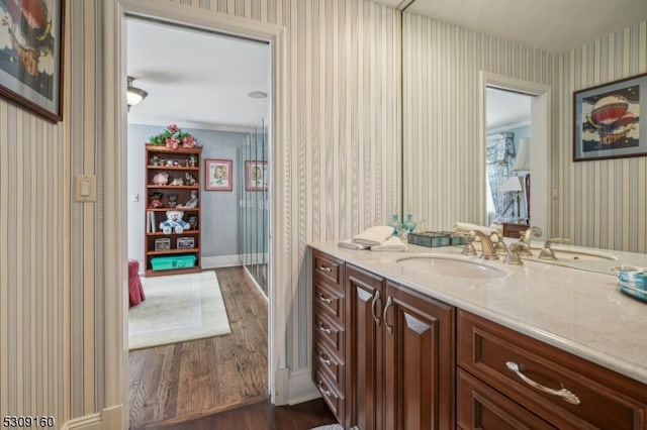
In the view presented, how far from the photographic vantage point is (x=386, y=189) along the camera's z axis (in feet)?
6.75

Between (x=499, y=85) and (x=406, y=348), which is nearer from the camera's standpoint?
(x=406, y=348)

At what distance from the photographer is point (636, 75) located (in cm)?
97

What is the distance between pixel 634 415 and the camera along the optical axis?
0.50 metres

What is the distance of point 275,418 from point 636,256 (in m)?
1.70

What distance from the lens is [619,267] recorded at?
1.04 m

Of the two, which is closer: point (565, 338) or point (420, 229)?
point (565, 338)

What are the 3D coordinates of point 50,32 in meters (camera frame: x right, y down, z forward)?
(-1.07, -0.71, 1.22)

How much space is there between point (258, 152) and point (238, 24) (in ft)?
7.63

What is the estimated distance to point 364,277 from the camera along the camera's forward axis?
129cm

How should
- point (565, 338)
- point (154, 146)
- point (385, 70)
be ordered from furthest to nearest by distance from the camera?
1. point (154, 146)
2. point (385, 70)
3. point (565, 338)

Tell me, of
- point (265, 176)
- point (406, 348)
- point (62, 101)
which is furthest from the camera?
point (265, 176)

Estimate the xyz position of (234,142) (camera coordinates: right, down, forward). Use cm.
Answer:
(-154, -124, 537)

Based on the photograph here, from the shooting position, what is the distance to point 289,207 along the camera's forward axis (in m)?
1.79

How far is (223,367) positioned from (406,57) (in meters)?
2.41

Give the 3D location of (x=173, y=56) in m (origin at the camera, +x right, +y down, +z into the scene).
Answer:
(-1.31, -1.39, 2.72)

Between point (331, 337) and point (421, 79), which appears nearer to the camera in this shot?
point (331, 337)

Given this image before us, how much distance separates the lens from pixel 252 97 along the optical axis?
12.4 ft

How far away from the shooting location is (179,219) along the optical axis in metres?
4.94

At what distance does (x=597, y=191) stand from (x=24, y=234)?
1.98 meters

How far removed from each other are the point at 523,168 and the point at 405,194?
0.80m

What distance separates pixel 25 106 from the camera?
103 centimetres

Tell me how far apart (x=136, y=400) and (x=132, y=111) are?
13.3 feet
